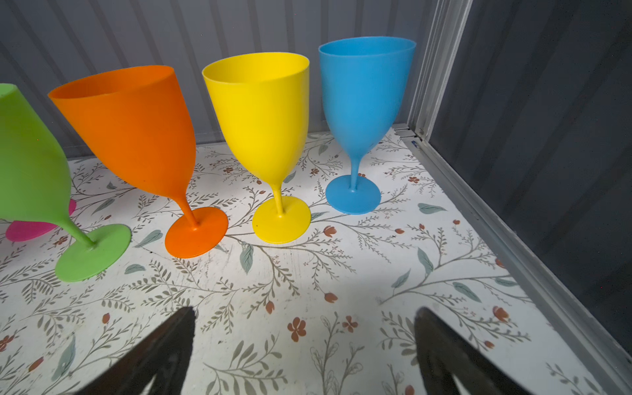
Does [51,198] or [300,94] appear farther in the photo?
[51,198]

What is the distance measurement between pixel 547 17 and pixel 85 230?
589mm

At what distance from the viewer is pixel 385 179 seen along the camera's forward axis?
32.3cm

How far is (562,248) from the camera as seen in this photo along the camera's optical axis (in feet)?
0.77

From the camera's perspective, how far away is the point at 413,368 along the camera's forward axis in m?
0.17

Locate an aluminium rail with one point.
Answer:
(499, 228)

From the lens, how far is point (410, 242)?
0.807ft

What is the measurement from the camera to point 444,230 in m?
0.25

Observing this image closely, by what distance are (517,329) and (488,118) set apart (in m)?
0.26

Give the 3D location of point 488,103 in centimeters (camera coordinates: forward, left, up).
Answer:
(31.5, -26.3, 11.9)

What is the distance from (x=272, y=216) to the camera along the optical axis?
283 mm

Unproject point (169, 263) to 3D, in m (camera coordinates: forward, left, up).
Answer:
(0.247, 0.151, -0.074)

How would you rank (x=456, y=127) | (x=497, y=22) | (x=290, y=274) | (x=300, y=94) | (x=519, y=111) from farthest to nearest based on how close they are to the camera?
1. (x=456, y=127)
2. (x=497, y=22)
3. (x=519, y=111)
4. (x=290, y=274)
5. (x=300, y=94)

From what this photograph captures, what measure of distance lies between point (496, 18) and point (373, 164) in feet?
0.77

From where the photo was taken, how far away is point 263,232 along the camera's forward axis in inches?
10.53

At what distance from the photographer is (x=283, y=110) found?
0.16 meters

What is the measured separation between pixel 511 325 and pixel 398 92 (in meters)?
0.21

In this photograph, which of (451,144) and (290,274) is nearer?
(290,274)
